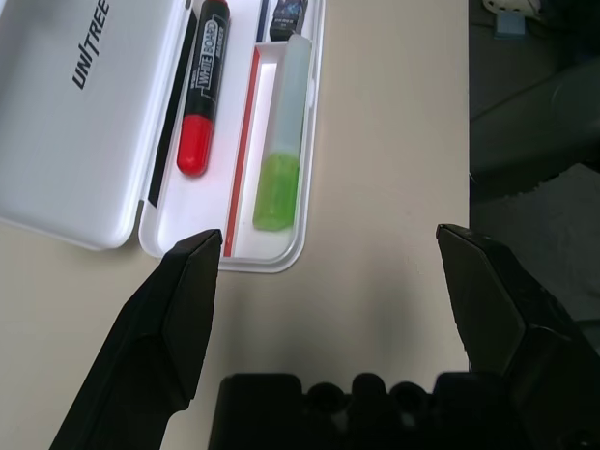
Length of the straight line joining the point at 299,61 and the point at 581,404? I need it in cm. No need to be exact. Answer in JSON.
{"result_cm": 20}
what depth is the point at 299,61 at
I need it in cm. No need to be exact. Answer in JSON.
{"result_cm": 21}
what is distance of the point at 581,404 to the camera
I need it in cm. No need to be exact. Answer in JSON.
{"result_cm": 7}
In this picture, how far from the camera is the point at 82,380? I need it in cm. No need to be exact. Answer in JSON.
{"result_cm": 19}
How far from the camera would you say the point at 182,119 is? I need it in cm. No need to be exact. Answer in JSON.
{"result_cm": 22}
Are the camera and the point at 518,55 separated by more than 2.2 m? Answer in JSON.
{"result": false}
